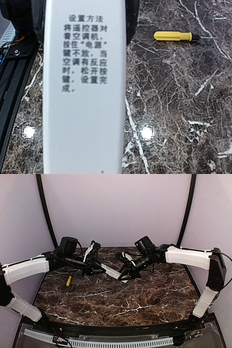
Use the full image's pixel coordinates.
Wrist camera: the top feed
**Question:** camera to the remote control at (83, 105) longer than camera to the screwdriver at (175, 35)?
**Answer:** Nope.

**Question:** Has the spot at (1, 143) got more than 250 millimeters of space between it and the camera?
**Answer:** Yep.

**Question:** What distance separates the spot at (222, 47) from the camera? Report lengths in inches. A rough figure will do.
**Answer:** About 16 inches.

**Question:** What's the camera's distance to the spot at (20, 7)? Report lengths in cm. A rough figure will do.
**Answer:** Estimated at 39 centimeters.

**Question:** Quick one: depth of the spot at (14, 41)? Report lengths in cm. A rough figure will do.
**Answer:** 45 centimeters from the camera.

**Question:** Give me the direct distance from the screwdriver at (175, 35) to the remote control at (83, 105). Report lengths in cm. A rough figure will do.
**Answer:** They're about 40 centimeters apart.

